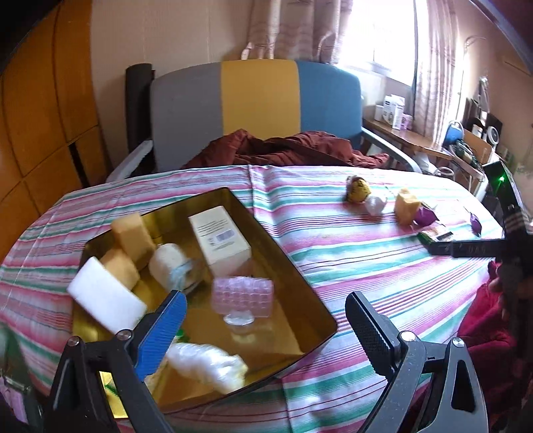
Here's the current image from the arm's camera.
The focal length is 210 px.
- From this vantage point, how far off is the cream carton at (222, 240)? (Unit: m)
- From the viewpoint of this photo, the cream carton at (222, 240) is 0.242 meters away.
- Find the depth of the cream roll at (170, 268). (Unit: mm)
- The depth of the cream roll at (170, 268) is 224 millimeters.
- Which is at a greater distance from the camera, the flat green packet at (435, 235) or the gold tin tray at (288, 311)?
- In terms of distance to the camera, between the flat green packet at (435, 235) and the gold tin tray at (288, 311) the larger belongs to the flat green packet.
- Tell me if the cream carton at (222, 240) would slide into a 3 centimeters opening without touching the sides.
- nope
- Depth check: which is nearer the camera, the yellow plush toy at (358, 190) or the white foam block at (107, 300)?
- Looking at the yellow plush toy at (358, 190) and the white foam block at (107, 300), what sits nearer the lens is the white foam block.
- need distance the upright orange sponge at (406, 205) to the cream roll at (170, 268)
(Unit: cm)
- The cream roll at (170, 268) lies at a distance from the upright orange sponge at (406, 205) of about 41.2 centimeters.
